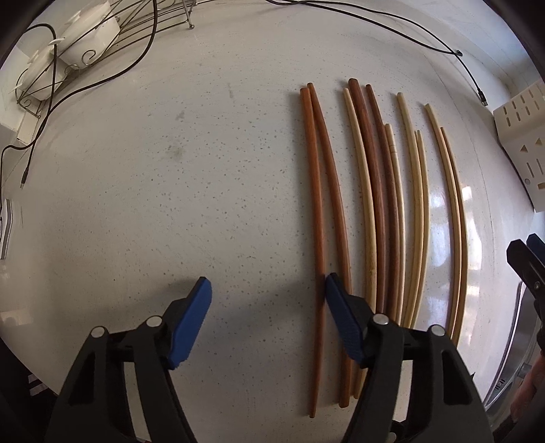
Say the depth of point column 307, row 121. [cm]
12.9cm.
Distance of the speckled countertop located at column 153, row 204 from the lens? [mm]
127mm.
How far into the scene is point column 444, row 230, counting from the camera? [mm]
126mm.
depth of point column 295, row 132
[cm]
13.1cm.
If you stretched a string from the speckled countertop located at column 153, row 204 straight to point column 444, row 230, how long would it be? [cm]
22.1cm.
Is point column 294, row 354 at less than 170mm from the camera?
Yep.
